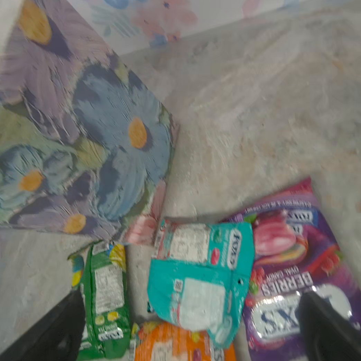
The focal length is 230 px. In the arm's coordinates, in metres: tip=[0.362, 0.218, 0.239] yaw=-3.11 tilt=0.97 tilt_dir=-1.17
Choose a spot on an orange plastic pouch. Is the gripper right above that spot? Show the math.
Orange plastic pouch: at (180, 355)
Spot straight below the gripper: (273, 288)
Gap right in the image ≈ -0.120 m
Gap up in the image ≈ -0.069 m
Image right, in the arm's axes = (cos(yaw), sin(yaw)) = (cos(-3.11), sin(-3.11)) = (-1.000, -0.032)
Image up, in the arm's axes = (-sin(yaw), cos(yaw)) = (0.032, -1.000)
Move = gap right × image right + gap up × image up = -0.120 × (-1.000, -0.032) + (-0.069) × (0.032, -1.000) = (0.118, 0.073) m
Target = tip + move = (0.362, 0.218) + (0.118, 0.073) = (0.480, 0.291) m
Distance to move = √(0.118² + 0.073²) = 0.139 m
Lined up (within 0.02 m)? 0.139 ≥ 0.02, so no
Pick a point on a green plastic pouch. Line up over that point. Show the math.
Green plastic pouch: at (105, 294)
Spot straight below the gripper: (273, 288)
Gap right in the image ≈ -0.253 m
Gap up in the image ≈ -0.008 m
Image right, in the arm's axes = (cos(yaw), sin(yaw)) = (cos(-3.11), sin(-3.11)) = (-1.000, -0.032)
Image up, in the arm's axes = (-sin(yaw), cos(yaw)) = (0.032, -1.000)
Move = gap right × image right + gap up × image up = -0.253 × (-1.000, -0.032) + (-0.008) × (0.032, -1.000) = (0.253, 0.016) m
Target = tip + move = (0.362, 0.218) + (0.253, 0.016) = (0.615, 0.234) m
Distance to move = √(0.253² + 0.016²) = 0.254 m
Lined up already (within 0.02 m)? 0.254 ≥ 0.02, so no
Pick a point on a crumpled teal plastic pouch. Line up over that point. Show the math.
Crumpled teal plastic pouch: at (201, 280)
Spot straight below the gripper: (273, 288)
Gap right in the image ≈ -0.081 m
Gap up in the image ≈ 0.009 m
Image right, in the arm's axes = (cos(yaw), sin(yaw)) = (cos(-3.11), sin(-3.11)) = (-1.000, -0.032)
Image up, in the arm's axes = (-sin(yaw), cos(yaw)) = (0.032, -1.000)
Move = gap right × image right + gap up × image up = -0.081 × (-1.000, -0.032) + 0.009 × (0.032, -1.000) = (0.081, -0.006) m
Target = tip + move = (0.362, 0.218) + (0.081, -0.006) = (0.443, 0.212) m
Distance to move = √(0.081² + (-0.006)²) = 0.081 m
Lined up already (within 0.02 m)? 0.081 ≥ 0.02, so no
